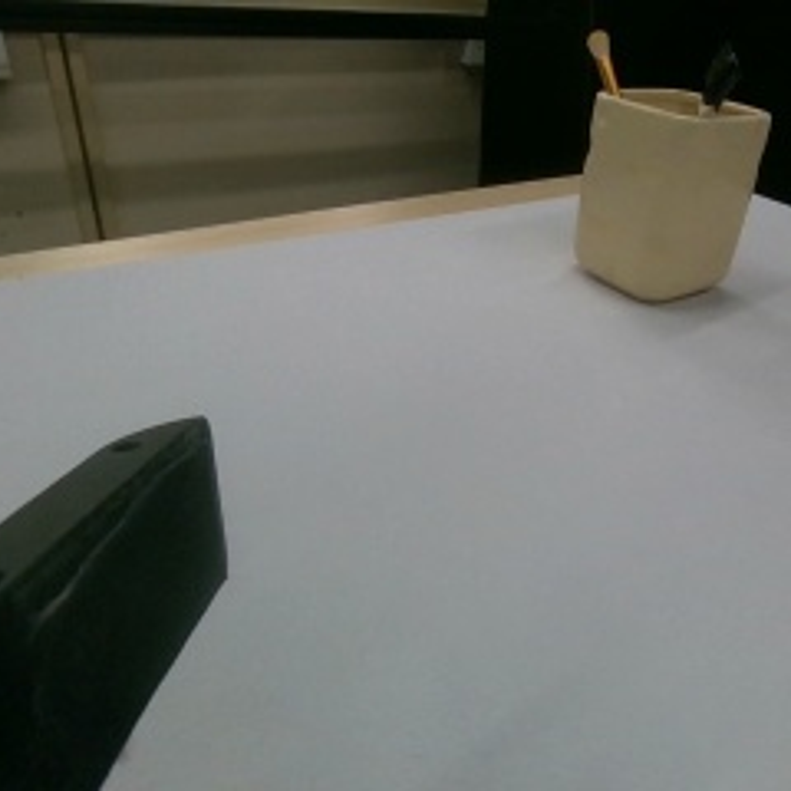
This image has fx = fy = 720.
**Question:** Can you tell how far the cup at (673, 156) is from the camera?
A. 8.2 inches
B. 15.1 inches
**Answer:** B.

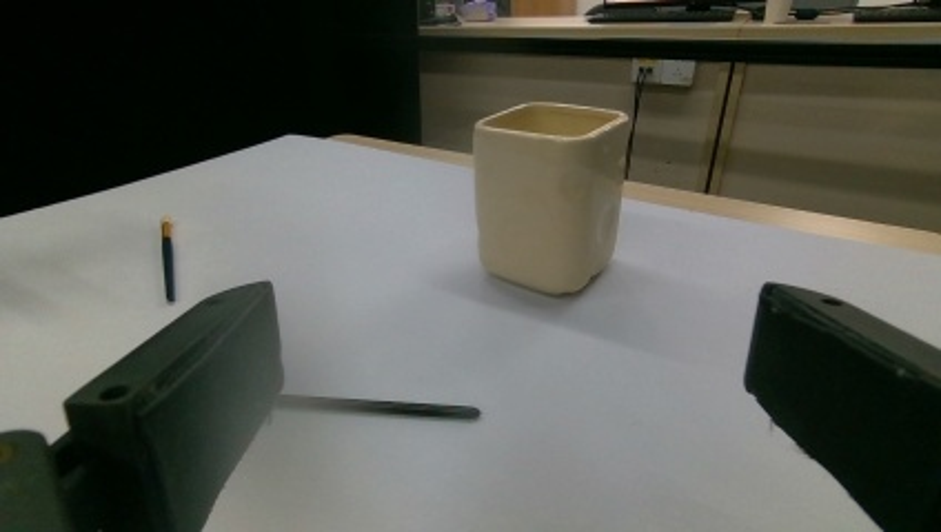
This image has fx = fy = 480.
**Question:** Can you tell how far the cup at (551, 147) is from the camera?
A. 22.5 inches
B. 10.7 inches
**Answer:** B.

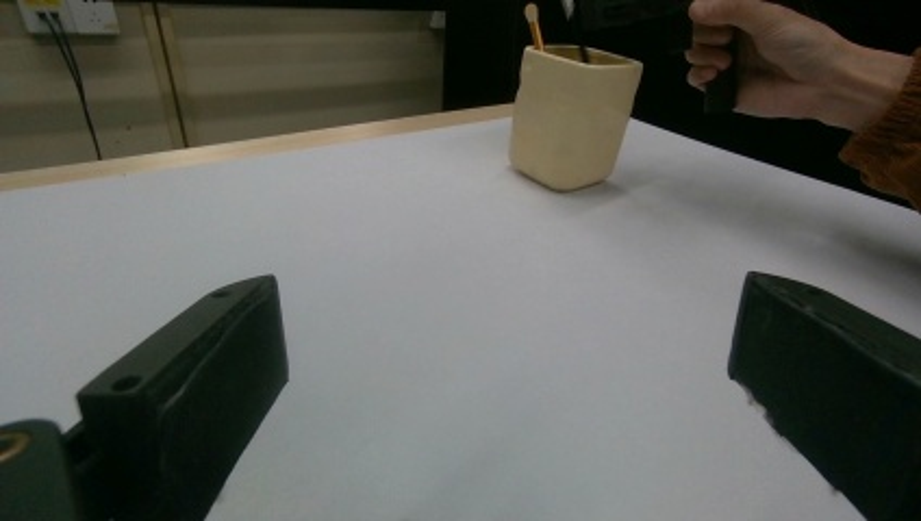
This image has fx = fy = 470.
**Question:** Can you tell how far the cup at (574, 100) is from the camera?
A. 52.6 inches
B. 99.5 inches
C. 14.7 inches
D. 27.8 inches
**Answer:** C.

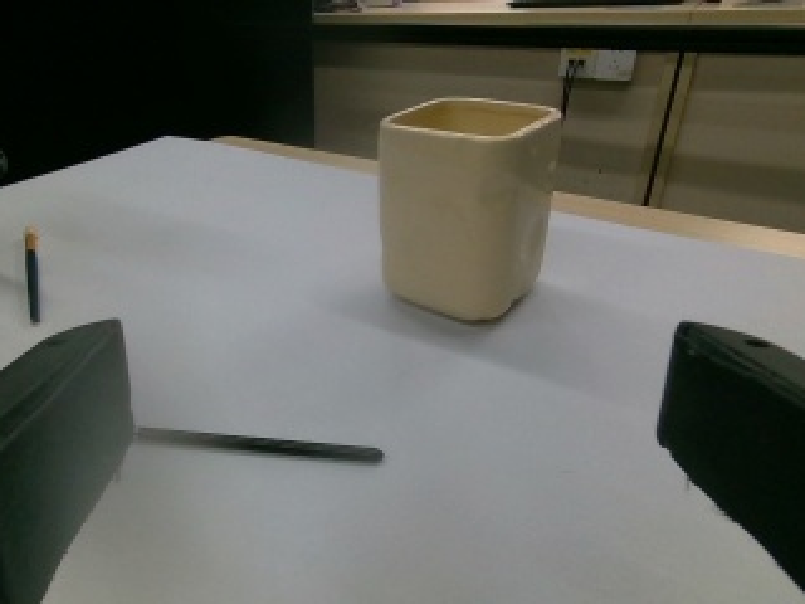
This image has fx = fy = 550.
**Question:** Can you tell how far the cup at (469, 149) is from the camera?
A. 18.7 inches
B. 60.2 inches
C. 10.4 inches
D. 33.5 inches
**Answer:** C.

